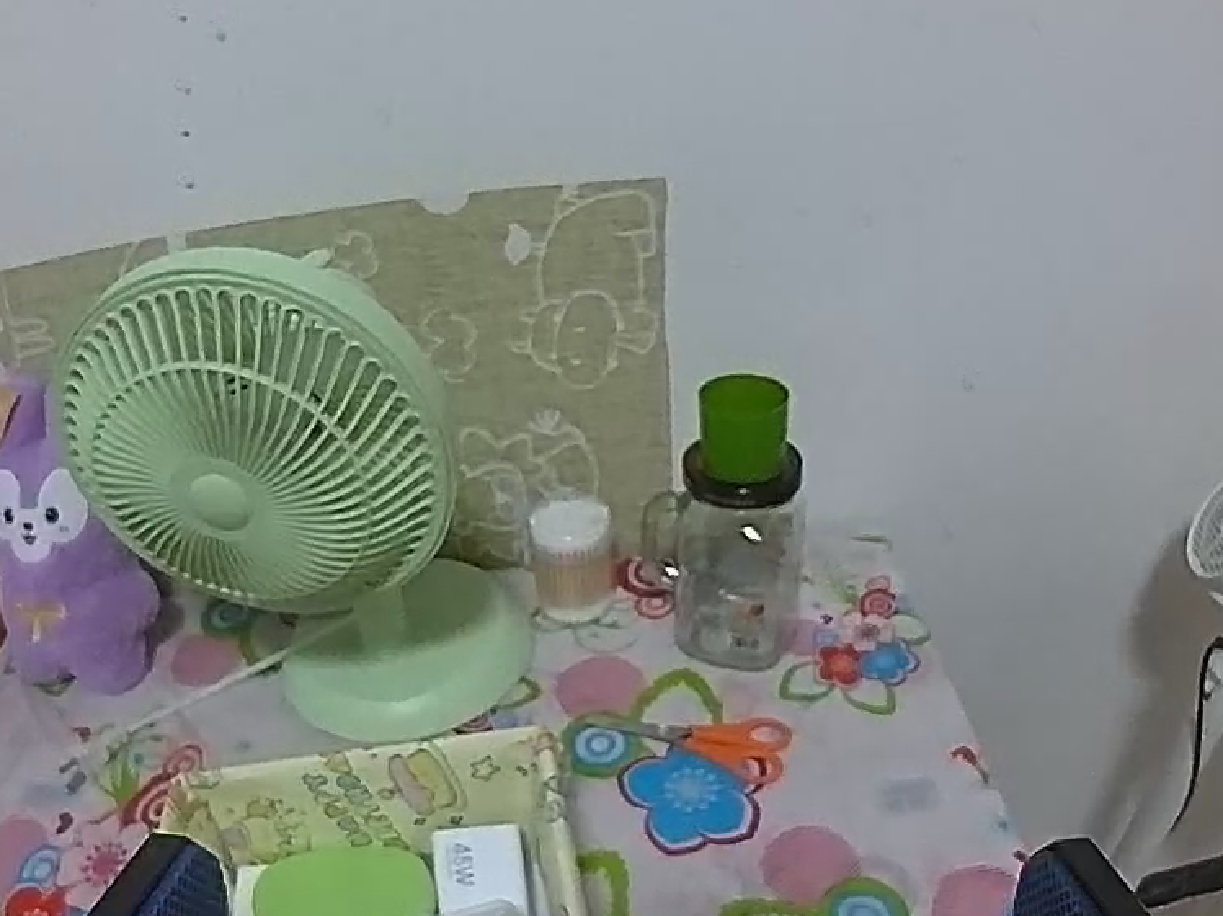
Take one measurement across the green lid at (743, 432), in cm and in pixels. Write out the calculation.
Actual span ≈ 6.4 cm
Edge pixels: (743, 373), (743, 484)
Span in pixels = 484 - 373 = 111 px
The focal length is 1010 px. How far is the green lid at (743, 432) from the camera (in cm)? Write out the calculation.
Distance = focal length * actual span / span in pixels = 1010 * 6.4 / 111 = 58.2 cm
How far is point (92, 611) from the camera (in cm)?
62.8
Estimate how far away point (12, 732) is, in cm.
63.1
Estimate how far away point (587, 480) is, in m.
0.73
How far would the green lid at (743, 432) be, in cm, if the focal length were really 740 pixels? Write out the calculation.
Distance = focal length * actual span / span in pixels = 740 * 6.4 / 111 = 42.7 cm
